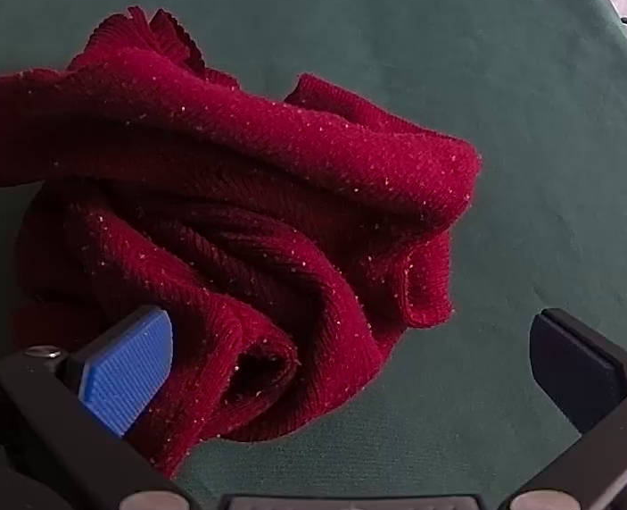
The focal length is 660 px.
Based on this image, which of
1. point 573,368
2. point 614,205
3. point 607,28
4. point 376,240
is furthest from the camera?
point 607,28

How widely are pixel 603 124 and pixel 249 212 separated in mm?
279

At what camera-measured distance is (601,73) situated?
1.436 feet

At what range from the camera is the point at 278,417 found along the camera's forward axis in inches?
10.06

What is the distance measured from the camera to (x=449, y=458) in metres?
0.270

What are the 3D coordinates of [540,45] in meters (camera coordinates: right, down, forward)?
(0.170, -0.155, 0.463)

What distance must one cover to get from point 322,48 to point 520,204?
0.190 meters

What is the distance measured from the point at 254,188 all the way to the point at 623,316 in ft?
0.674

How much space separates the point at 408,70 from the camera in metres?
0.446

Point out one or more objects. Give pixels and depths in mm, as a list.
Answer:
- bench (573, 107): 416 mm
- crumpled dark red knitted garment (223, 197): 240 mm

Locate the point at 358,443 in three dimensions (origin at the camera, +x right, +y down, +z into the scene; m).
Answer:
(0.018, 0.080, 0.276)

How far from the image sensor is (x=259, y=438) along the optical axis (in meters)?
0.262

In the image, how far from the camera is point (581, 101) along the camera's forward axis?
1.375 ft

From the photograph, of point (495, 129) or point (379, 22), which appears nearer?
point (495, 129)

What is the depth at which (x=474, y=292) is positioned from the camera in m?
0.330

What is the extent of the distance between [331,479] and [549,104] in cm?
28.9

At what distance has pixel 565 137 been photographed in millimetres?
399

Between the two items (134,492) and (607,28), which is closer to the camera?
(134,492)
